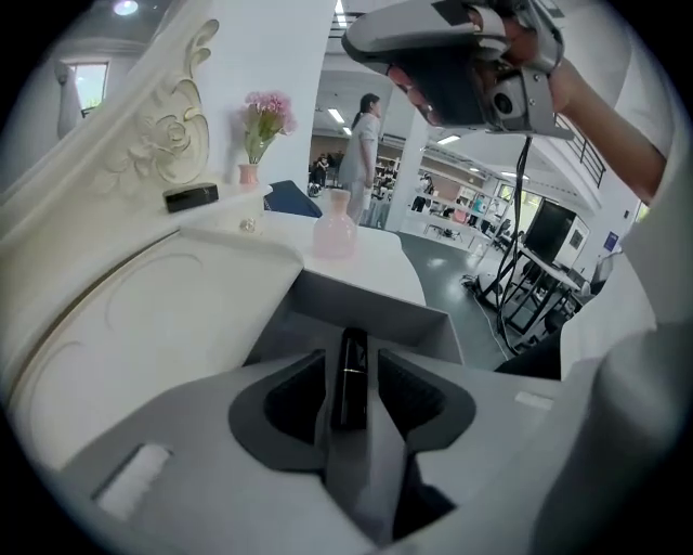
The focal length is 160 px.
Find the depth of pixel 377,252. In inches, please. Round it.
roughly 13 in
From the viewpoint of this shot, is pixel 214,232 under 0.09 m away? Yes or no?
no
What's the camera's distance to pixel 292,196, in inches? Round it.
roughly 25 in
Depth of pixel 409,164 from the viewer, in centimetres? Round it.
roughly 204 cm
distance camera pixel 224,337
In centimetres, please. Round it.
roughly 6 cm
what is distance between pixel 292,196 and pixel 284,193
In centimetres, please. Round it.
roughly 6 cm
